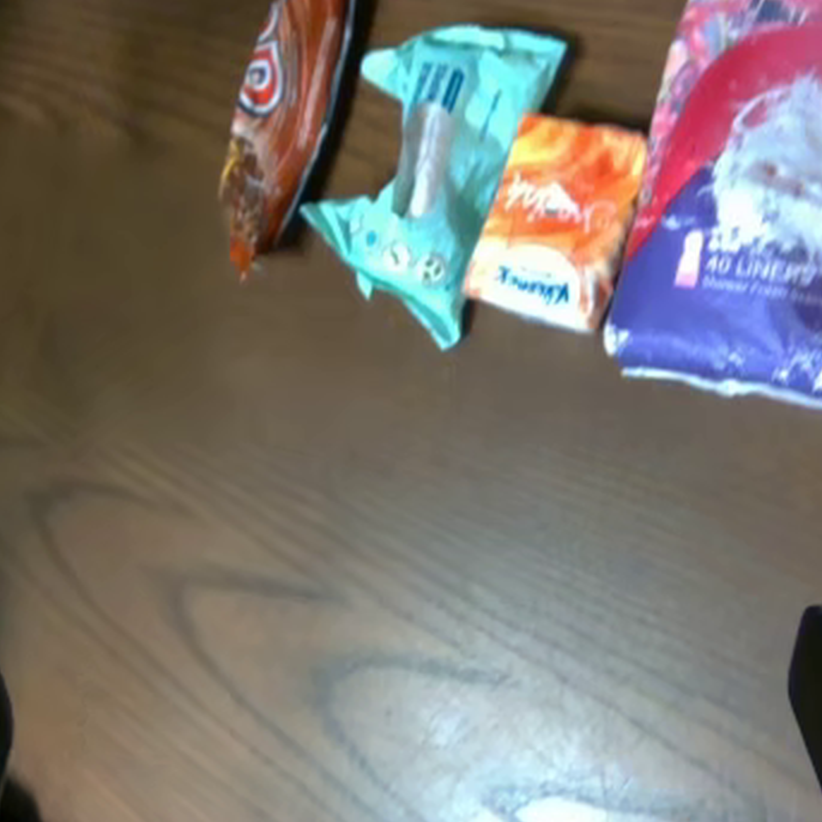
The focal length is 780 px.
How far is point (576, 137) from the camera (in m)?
0.28
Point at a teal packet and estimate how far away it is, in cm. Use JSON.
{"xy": [466, 75], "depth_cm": 29.6}
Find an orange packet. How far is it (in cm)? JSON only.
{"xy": [557, 226], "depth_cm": 27.6}
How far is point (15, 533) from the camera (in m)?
0.46
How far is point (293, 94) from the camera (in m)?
0.35
